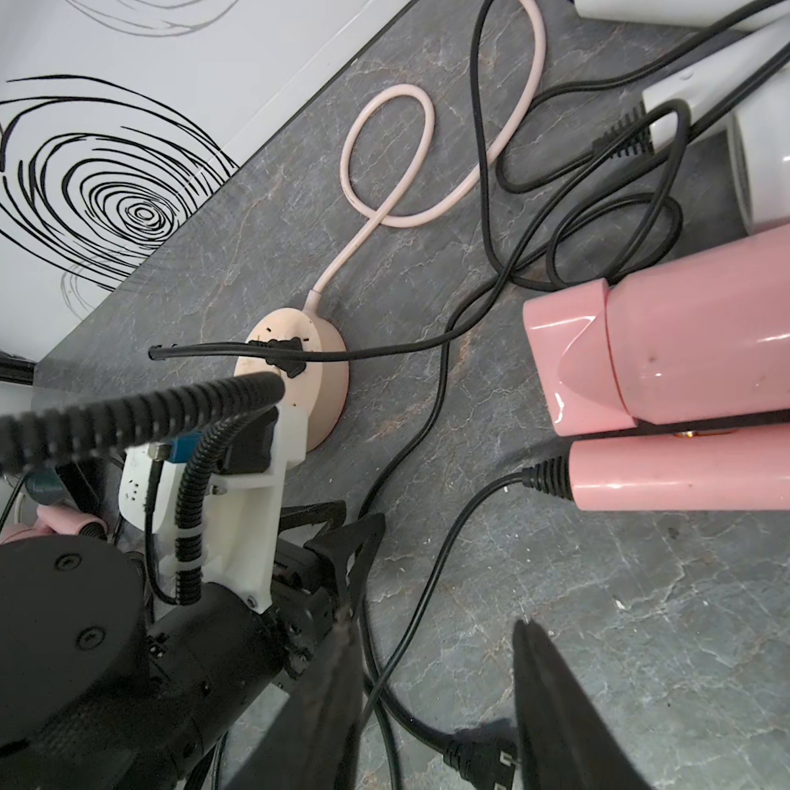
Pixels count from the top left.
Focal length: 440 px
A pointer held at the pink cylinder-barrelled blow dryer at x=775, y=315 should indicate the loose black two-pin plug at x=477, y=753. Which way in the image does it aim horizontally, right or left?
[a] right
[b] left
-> b
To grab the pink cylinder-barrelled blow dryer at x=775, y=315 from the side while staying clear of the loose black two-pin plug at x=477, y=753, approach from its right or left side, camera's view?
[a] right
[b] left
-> a
